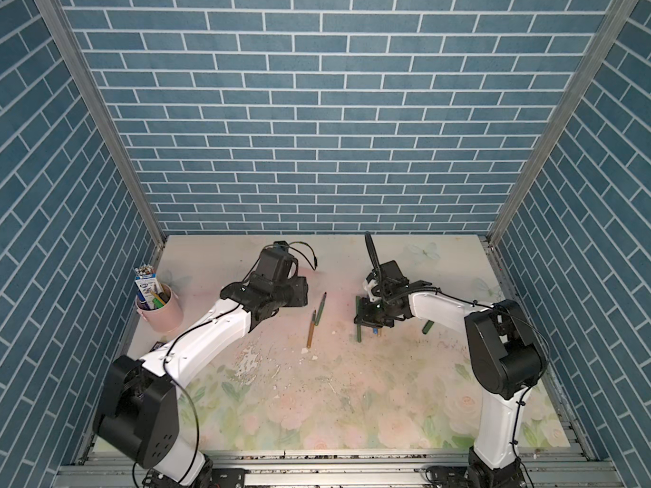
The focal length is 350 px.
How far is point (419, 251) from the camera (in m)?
1.21
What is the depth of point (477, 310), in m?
0.57
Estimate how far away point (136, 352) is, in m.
0.96
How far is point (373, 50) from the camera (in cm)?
81.0
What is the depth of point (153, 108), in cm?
91.9
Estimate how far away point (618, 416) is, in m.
0.77
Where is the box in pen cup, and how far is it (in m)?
(149, 288), 0.891 m
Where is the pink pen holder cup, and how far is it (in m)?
(166, 318), 0.951 m
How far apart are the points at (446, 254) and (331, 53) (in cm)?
74.0
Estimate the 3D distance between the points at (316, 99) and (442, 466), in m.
0.91
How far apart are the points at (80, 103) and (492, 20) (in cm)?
98.0
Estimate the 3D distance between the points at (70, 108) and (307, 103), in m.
0.56
